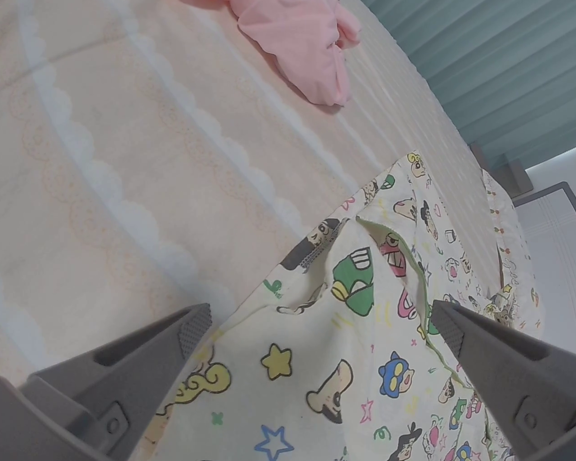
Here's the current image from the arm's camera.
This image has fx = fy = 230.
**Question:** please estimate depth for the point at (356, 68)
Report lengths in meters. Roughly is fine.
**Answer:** 0.34 m

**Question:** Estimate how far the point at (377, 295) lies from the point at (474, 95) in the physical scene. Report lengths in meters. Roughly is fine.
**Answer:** 1.51 m

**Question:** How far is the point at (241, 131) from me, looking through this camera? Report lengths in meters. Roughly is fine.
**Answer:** 0.16 m

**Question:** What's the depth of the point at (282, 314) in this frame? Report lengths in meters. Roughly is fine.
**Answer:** 0.14 m

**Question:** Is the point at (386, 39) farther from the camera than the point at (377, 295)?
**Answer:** Yep

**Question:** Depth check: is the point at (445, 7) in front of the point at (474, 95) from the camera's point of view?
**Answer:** Yep

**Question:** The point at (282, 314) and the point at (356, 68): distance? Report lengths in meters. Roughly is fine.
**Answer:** 0.40 m

